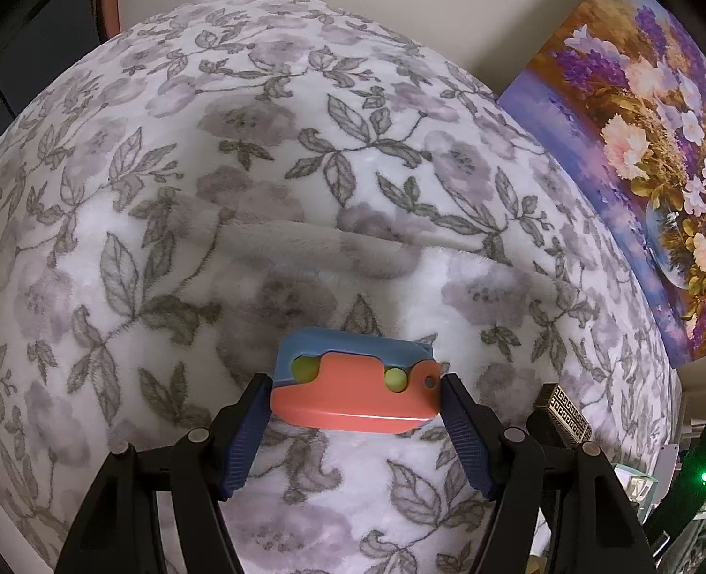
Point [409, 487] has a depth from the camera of 12.9 centimeters.
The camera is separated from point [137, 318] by 11.8 centimeters.
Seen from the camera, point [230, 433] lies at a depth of 7.0 centimeters.
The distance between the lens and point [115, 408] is 10.2 centimeters.
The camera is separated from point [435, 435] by 14.2 centimeters.
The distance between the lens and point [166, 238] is 13.3 centimeters.
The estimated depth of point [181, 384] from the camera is 11.7 centimeters.
